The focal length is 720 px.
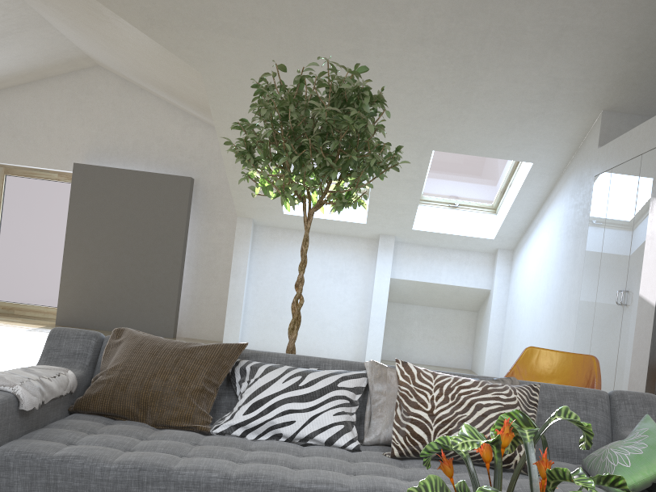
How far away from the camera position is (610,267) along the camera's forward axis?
5661 millimetres

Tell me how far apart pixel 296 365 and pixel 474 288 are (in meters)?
6.84

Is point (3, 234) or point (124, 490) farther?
point (3, 234)

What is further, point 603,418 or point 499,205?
point 499,205

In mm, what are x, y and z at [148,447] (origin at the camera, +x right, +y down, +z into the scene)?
(-569, 642, 2288)

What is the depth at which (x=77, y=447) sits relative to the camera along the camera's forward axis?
220 centimetres

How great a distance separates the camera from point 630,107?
6.34 m

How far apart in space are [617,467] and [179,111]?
9.20 m

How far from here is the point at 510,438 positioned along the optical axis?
1263 millimetres

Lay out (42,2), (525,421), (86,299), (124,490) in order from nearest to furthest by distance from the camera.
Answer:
(525,421)
(124,490)
(42,2)
(86,299)

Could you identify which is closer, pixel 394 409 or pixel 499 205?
pixel 394 409

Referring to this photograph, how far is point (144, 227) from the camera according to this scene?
10.2m

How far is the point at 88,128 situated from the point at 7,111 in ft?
3.73

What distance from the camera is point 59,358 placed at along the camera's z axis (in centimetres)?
289

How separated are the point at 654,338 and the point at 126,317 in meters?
7.58

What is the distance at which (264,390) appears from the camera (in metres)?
2.63

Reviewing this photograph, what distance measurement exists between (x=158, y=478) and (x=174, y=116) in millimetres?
8996

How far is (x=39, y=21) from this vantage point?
29.3ft

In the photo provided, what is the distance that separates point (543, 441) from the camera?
4.33ft

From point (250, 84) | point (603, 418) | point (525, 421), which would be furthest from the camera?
point (250, 84)

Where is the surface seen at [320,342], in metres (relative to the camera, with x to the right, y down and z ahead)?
(-0.10, 1.28, 9.44)

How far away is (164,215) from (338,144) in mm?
7354

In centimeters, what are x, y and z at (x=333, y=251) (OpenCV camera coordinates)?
(7, 8, 951)
